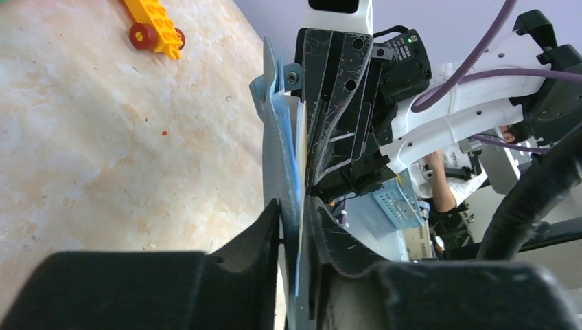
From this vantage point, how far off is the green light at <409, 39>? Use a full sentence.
The green light at <409, 39> sits 0.296 metres from the camera.
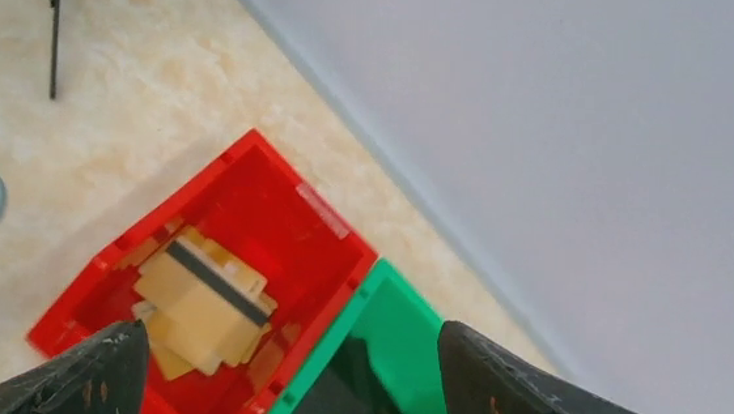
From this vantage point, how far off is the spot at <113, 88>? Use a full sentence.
The spot at <113, 88> sits 0.409 metres from the camera.
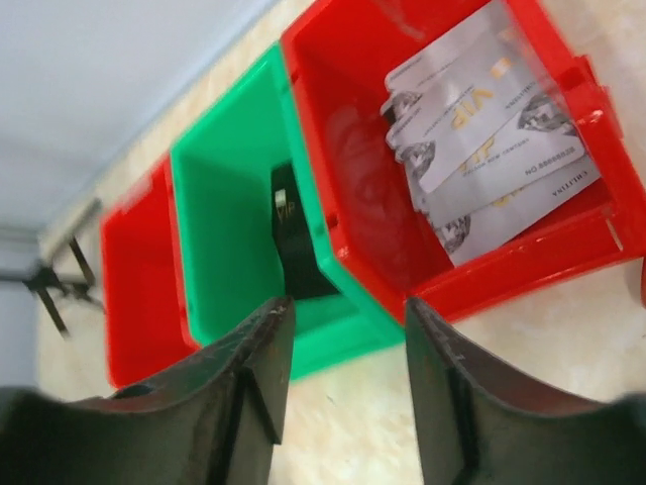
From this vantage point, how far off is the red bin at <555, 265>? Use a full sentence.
The red bin at <555, 265> sits 0.176 metres from the camera.
